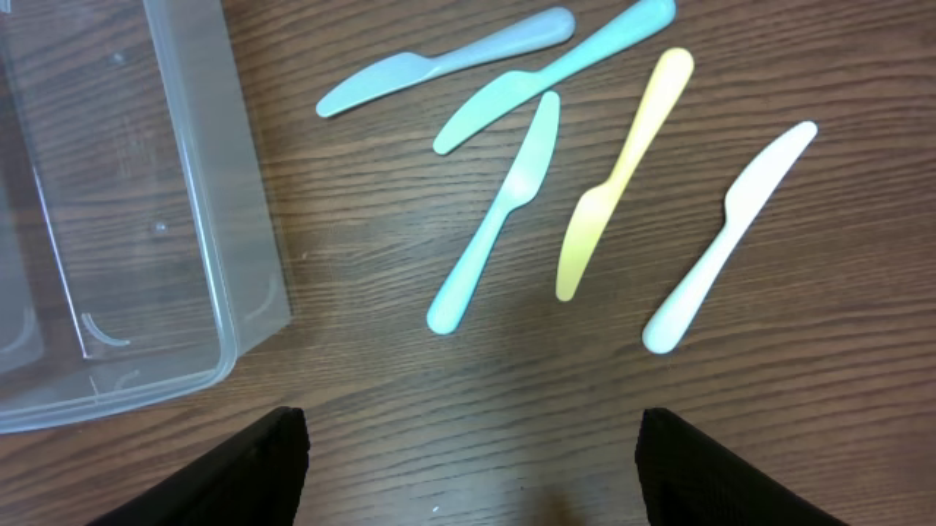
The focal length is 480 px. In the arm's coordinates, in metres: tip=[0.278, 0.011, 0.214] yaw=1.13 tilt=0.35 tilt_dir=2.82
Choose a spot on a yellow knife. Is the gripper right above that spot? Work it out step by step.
Yellow knife: at (600, 199)
Where the gripper would land: (479, 287)
Error right in the picture ≈ 0.076 m
Error up in the picture ≈ 0.058 m
Picture right, in the arm's axes = (cos(yaw), sin(yaw)) = (cos(1.13), sin(1.13)) = (0.427, 0.904)
Picture up, in the arm's axes = (-sin(yaw), cos(yaw)) = (-0.904, 0.427)
Move = error right · picture right + error up · picture up = 0.076 · (0.427, 0.904) + 0.058 · (-0.904, 0.427) = (-0.020, 0.093) m
Goal = tip + move = (0.278, 0.011) + (-0.020, 0.093) = (0.258, 0.104) m
Length of the move = √((-0.020)² + 0.093²) = 0.095 m
Lined up (within 0.02 m)? 0.095 ≥ 0.02, so no
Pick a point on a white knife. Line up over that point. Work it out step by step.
White knife: at (755, 184)
Where the gripper would land: (479, 287)
Error right in the picture ≈ 0.173 m
Error up in the picture ≈ 0.069 m
Picture right, in the arm's axes = (cos(yaw), sin(yaw)) = (cos(1.13), sin(1.13)) = (0.427, 0.904)
Picture up, in the arm's axes = (-sin(yaw), cos(yaw)) = (-0.904, 0.427)
Move = error right · picture right + error up · picture up = 0.173 · (0.427, 0.904) + 0.069 · (-0.904, 0.427) = (0.011, 0.186) m
Goal = tip + move = (0.278, 0.011) + (0.011, 0.186) = (0.289, 0.197) m
Length of the move = √(0.011² + 0.186²) = 0.186 m
Lined up before the move (within 0.02 m)? 0.186 ≥ 0.02, so no
